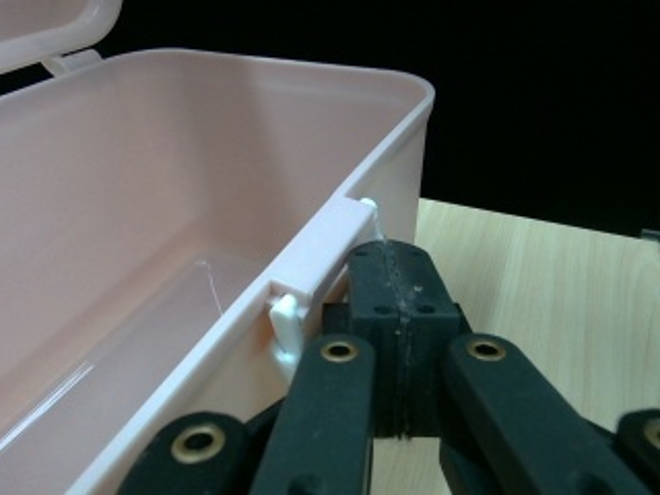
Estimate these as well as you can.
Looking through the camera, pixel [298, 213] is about 25 centimetres away.
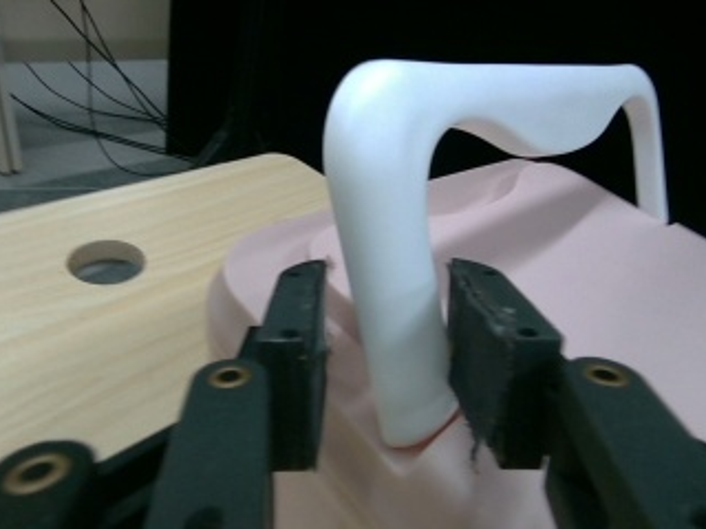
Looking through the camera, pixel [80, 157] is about 149 centimetres away.
